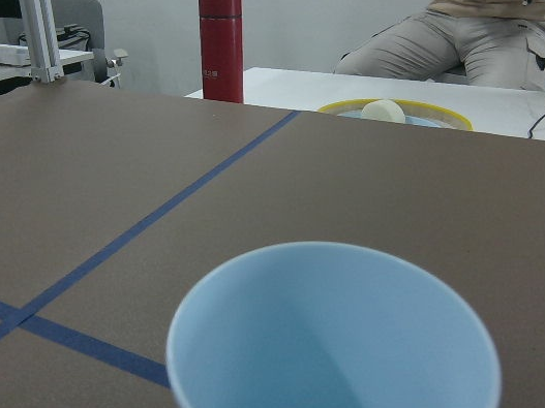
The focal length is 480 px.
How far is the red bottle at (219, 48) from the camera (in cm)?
70.2
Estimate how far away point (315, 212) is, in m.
0.347
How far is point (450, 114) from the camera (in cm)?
70.3
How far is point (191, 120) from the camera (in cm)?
54.9
